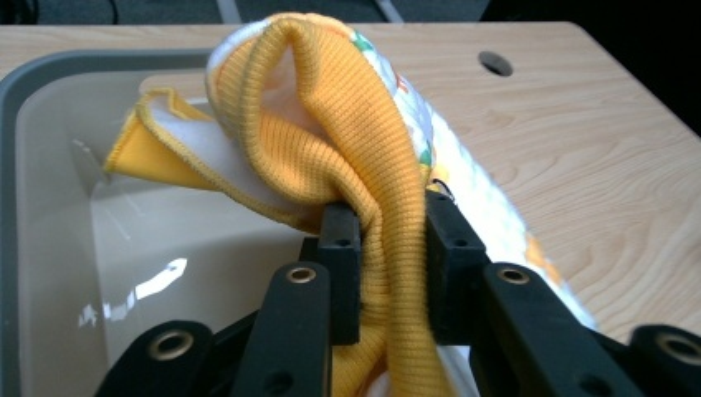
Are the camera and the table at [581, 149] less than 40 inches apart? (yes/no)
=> Yes
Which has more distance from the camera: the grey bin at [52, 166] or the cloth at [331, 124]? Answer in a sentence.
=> Between the cloth at [331, 124] and the grey bin at [52, 166], the more distant from the lens is the grey bin.
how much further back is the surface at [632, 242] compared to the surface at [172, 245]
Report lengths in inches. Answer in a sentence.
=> The depth gap between the surface at [172, 245] and the farther surface at [632, 242] is 4.6 inches.
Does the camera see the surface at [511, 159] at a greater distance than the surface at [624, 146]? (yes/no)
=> No
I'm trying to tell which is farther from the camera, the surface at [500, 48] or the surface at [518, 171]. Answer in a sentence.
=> Of the pair the surface at [500, 48] and the surface at [518, 171], the one farther out is the surface at [500, 48].
